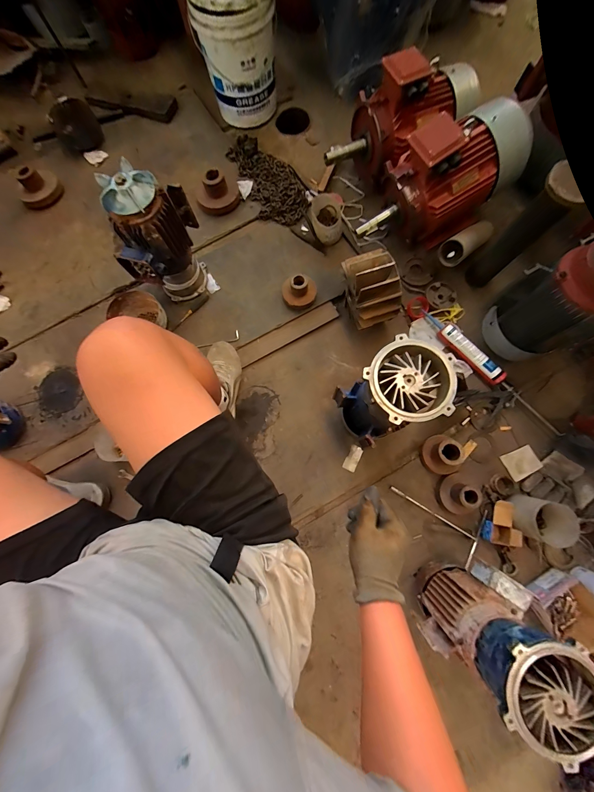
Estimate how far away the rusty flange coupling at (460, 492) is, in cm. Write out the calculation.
Opposite edges: (437, 496), (483, 496)
Real size ≈ 13.7 cm
Size in the image = 483 - 437 = 46 px
Focal length ≈ 290 px
Depth = focal length × real size / size in the image = 290 × 13.7 / 46 = 86.4 cm
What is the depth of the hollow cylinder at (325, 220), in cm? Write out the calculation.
Opposite edges: (324, 192), (325, 247)
Real size ≈ 20.3 cm
Size in the image = √((325 - 324)² + (247 - 192)²) = 55 px
Depth = focal length × real size / size in the image = 290 × 20.3 / 55 = 107.0 cm
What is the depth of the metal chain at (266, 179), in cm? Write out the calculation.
Opposite edges: (237, 137), (300, 221)
Real size ≈ 40.4 cm
Size in the image = √((300 - 237)² + (221 - 137)²) = 105 px
Depth = focal length × real size / size in the image = 290 × 40.4 / 105 = 111.6 cm
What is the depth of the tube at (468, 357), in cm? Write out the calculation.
Opposite edges: (441, 327), (501, 383)
Real size ≈ 27.4 cm
Size in the image = √((501 - 441)² + (383 - 327)²) = 82 px
Depth = focal length × real size / size in the image = 290 × 27.4 / 82 = 96.9 cm
